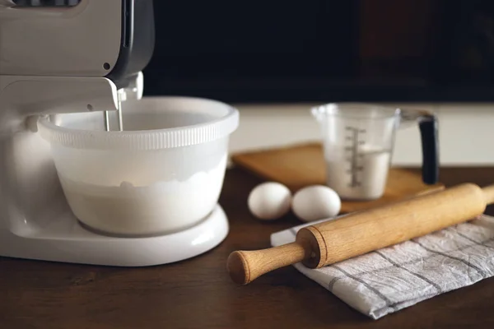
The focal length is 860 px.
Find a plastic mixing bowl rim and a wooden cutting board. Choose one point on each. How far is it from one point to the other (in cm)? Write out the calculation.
Plastic mixing bowl rim: at (143, 136), depth ≈ 87.5 cm
Wooden cutting board: at (314, 173), depth ≈ 122.6 cm
Difference across the image ≈ 20.4 cm
Depth difference = 122.6 - 87.5 = 35.1 cm
Distance = sqrt(difference across the image^2 + depth difference^2) = sqrt(20.4^2 + 35.1^2) = 40.6 cm
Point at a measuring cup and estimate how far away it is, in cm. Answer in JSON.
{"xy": [370, 145], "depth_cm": 113.3}
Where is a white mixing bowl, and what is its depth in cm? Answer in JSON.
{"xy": [143, 163], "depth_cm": 89.5}
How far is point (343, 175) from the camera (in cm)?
112.1
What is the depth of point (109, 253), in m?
0.92
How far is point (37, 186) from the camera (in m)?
0.97
